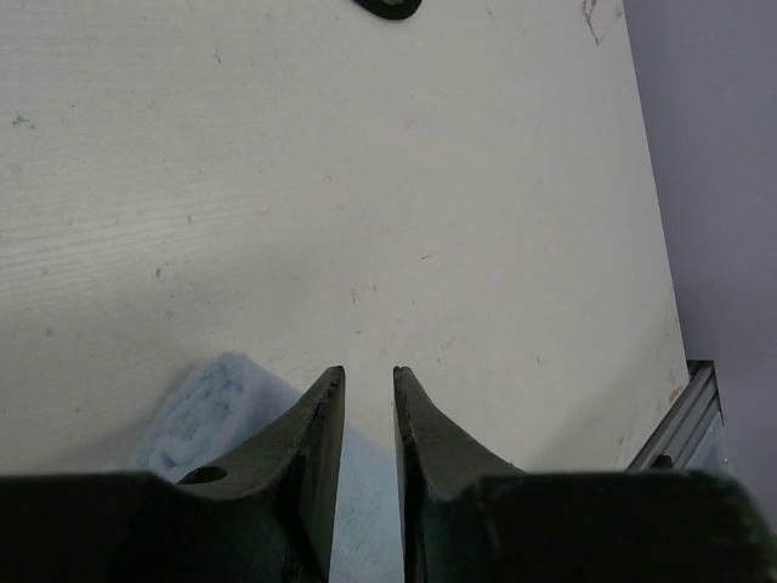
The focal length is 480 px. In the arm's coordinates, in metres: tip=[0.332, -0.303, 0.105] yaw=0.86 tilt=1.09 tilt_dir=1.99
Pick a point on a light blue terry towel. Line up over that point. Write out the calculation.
Light blue terry towel: at (176, 442)
Spot straight below the gripper: (251, 361)
Offset right in the picture ≈ -0.034 m
Offset up in the picture ≈ -0.032 m
Picture right, in the arm's axes = (cos(yaw), sin(yaw)) = (cos(0.86), sin(0.86)) = (0.652, 0.758)
Picture up, in the arm's axes = (-sin(yaw), cos(yaw)) = (-0.758, 0.652)
Move = offset right × picture right + offset up × picture up = -0.034 × (0.652, 0.758) + (-0.032) × (-0.758, 0.652) = (0.002, -0.047) m
New position = tip + move = (0.332, -0.303) + (0.002, -0.047) = (0.334, -0.350) m
Distance to move = √(0.002² + (-0.047)²) = 0.047 m
Lined up before moving (within 0.02 m)? 0.047 ≥ 0.02, so no
